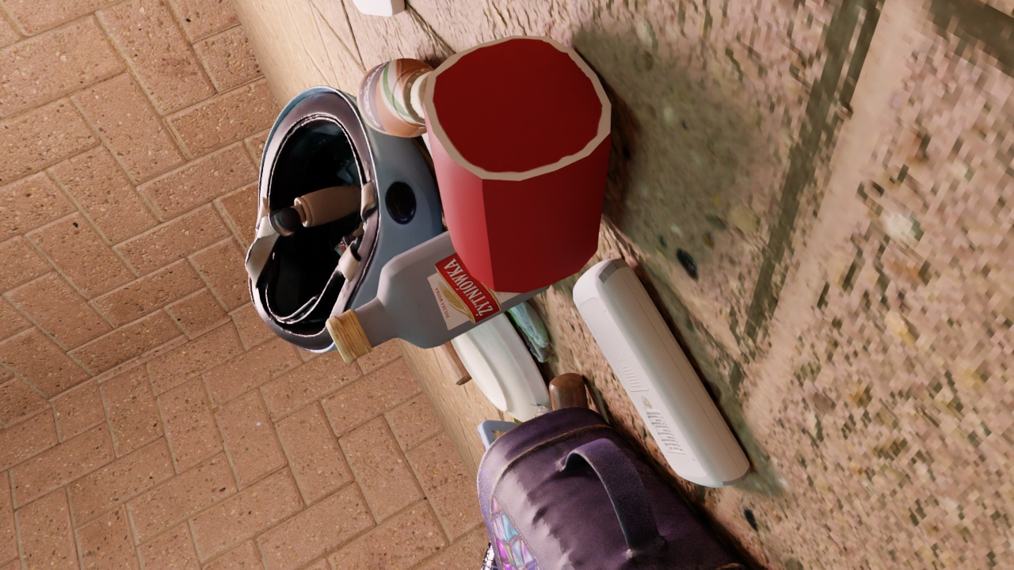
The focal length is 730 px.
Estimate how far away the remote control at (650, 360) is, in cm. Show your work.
Opposite edges: (591, 266), (723, 486)
Physical span across the line of sight ≈ 14.3 cm
Span in pixels = sqrt((723 - 591)^2 + (486 - 266)^2) = 257 px
Depth = focal length * physical span / span in pixels = 730 * 14.3 / 257 = 40.6 cm
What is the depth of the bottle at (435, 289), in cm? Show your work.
Opposite edges: (325, 326), (545, 288)
Physical span across the line of sight ≈ 16.1 cm
Span in pixels = sqrt((545 - 325)^2 + (326 - 288)^2) = 223 px
Depth = focal length * physical span / span in pixels = 730 * 16.1 / 223 = 52.7 cm
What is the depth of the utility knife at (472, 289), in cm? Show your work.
Opposite edges: (435, 265), (502, 310)
Physical span across the line of sight ≈ 7.6 cm
Span in pixels = sqrt((502 - 435)^2 + (310 - 265)^2) = 81 px
Depth = focal length * physical span / span in pixels = 730 * 7.6 / 81 = 68.5 cm
